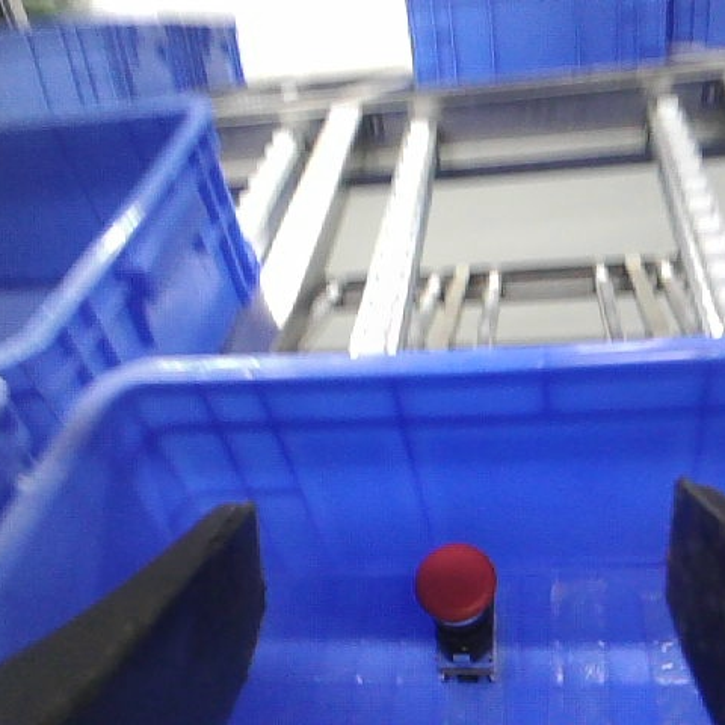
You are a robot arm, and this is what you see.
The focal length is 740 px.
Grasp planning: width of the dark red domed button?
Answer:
Around 4 centimetres
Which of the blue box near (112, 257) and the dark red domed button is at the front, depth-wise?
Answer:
The dark red domed button
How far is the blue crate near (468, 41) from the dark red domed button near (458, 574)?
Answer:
Around 113 centimetres
